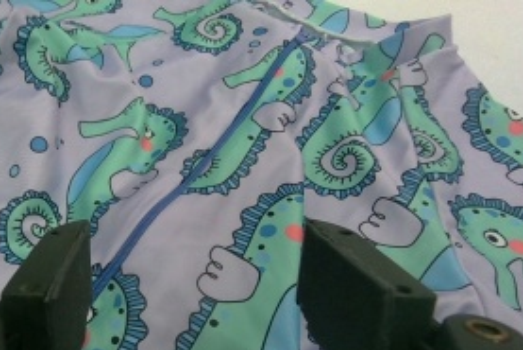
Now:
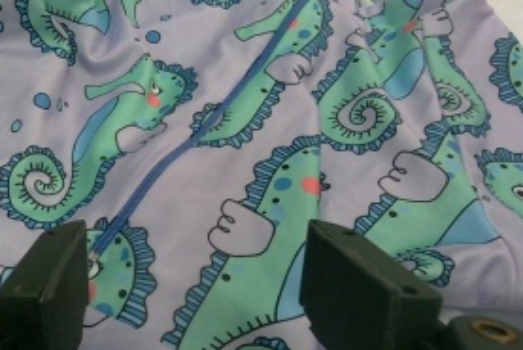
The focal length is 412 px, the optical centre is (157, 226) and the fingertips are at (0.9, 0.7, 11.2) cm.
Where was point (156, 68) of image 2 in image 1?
[149, 112]
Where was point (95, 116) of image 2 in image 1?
[90, 159]
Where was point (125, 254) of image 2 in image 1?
[118, 301]
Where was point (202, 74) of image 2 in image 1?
[193, 120]
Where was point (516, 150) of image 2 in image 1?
[487, 195]
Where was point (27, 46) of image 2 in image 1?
[23, 86]
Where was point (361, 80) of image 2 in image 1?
[342, 127]
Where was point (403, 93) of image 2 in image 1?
[381, 139]
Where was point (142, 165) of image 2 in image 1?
[135, 211]
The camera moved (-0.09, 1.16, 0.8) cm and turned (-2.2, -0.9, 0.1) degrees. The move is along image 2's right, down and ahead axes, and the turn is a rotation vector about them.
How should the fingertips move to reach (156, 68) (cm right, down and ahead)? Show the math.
Same point in image 1: (149, 112)
Lens distortion: small
With the camera's turn undone = (149, 112) rotated by (2.2, 0.9, -0.1) degrees = (155, 95)
Parallax in y = 95 - 68 = 27 px
Pixels from centre = 95 - 226 = -131 px
Depth = (focal length * move down - pixels from centre * move ahead) / parallax = (412 * 1.16 - (-131) * 0.8) / 27 = (477.92 - (-104.8)) / 27 = 582.72 / 27 = 21.6 cm
Right of the camera = (x - centre x) * depth / focal length = (156 - 157) * 21.6 / 412 = -0.1 cm
Down from the camera = (y - centre y) * depth / focal length = (68 - 226) * 21.6 / 412 = -8.3 cm
Offset = (right, down, depth) - fingertips = (-0.1, -8.3, 21.6) - (0.9, 0.7, 11.2) = (-1.0, -9.0, 10.4) cm
Is that point where the fingertips would close? no
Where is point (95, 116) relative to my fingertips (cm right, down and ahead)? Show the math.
Same point in image 1: (90, 159)
Lens distortion: small
With the camera's turn undone = (90, 159) rotated by (2.2, 0.9, -0.1) degrees = (96, 143)
Parallax in y = 143 - 116 = 27 px
Pixels from centre = 143 - 226 = -83 px
Depth = (focal length * move down - pixels from centre * move ahead) / parallax = (412 * 1.16 - (-83) * 0.8) / 27 = (477.92 - (-66.4)) / 27 = 544.32 / 27 = 20.2 cm
Right of the camera = (x - centre x) * depth / focal length = (95 - 157) * 20.2 / 412 = -3.0 cm
Down from the camera = (y - centre y) * depth / focal length = (116 - 226) * 20.2 / 412 = -5.4 cm
Offset = (right, down, depth) - fingertips = (-3.0, -5.4, 20.2) - (0.9, 0.7, 11.2) = (-3.9, -6.1, 9.0) cm
Is that point where the fingertips would close? no
